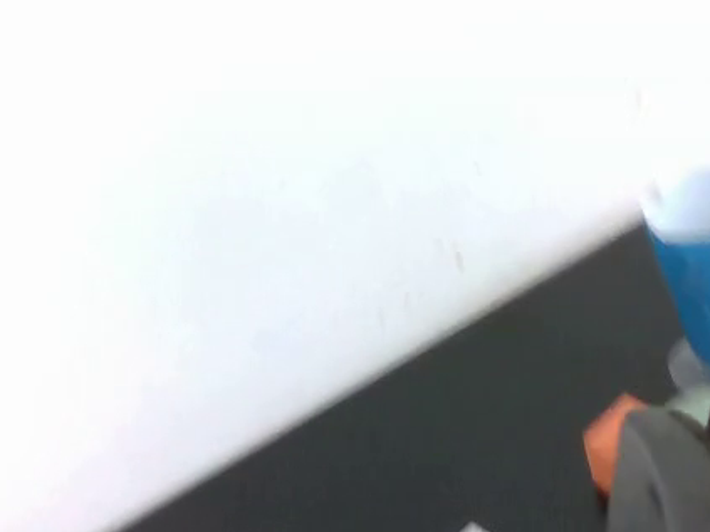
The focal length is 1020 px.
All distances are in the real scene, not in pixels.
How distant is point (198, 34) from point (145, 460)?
0.276m

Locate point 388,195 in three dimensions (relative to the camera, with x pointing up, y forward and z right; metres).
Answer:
(0.044, 0.634, 0.021)

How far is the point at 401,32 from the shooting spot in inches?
22.88

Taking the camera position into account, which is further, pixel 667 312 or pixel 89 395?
pixel 667 312

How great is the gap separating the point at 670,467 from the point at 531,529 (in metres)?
0.488

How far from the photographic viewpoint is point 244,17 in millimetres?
529

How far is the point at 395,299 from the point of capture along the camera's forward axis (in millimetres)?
679

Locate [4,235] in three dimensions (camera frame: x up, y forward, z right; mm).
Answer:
(16, 525, -182)

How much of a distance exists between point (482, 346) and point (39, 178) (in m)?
0.317

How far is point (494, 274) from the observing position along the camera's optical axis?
712mm

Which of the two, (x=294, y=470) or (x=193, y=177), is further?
(x=294, y=470)

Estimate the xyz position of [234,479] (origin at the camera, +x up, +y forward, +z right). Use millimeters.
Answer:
(-137, 661, -78)

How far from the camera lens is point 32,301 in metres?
0.552

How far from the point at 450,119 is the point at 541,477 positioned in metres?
0.218

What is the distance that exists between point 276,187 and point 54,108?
140 mm

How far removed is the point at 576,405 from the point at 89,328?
291 millimetres

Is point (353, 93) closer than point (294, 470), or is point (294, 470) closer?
point (353, 93)

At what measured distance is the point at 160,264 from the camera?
578 millimetres

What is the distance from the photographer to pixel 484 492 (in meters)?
0.595

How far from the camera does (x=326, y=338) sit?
666 mm

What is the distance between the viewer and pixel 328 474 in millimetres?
641
